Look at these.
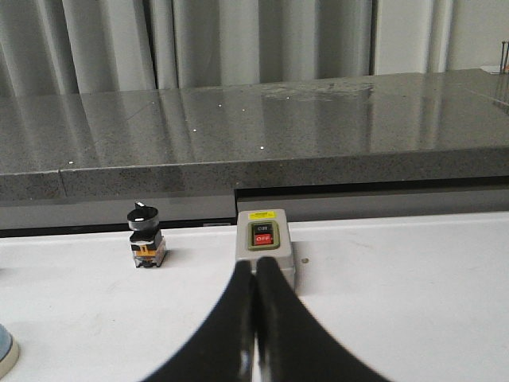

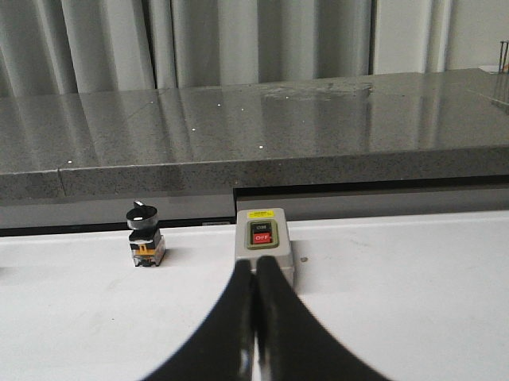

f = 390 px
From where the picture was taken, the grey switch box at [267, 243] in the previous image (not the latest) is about 40 cm away.
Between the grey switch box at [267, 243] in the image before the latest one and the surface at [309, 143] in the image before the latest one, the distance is 20 cm.
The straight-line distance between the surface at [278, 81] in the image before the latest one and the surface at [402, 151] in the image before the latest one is 72 cm.
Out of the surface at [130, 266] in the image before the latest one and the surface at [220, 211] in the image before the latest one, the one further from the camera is the surface at [220, 211] in the image before the latest one.
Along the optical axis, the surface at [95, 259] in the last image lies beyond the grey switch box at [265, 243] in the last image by 8 cm.
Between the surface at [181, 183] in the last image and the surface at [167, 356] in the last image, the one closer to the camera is the surface at [167, 356] in the last image.
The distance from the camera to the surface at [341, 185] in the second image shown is 54 cm.
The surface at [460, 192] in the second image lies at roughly 52 cm from the camera.
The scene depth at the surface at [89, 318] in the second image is 39 cm.
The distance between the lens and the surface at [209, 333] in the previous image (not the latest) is 7 cm.
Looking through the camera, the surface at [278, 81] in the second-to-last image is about 116 cm away.
